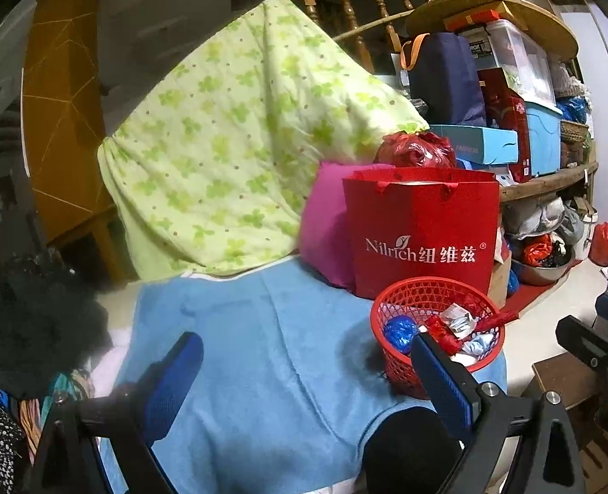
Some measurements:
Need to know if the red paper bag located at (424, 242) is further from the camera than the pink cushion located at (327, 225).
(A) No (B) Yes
A
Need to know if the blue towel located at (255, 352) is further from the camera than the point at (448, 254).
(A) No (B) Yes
B
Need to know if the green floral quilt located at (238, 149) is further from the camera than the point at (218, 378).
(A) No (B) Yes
B
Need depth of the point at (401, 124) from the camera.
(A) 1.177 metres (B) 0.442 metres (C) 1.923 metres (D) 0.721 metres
D
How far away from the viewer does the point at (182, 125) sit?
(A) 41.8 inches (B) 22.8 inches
A
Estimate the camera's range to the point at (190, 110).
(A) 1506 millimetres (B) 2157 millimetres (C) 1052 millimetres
C
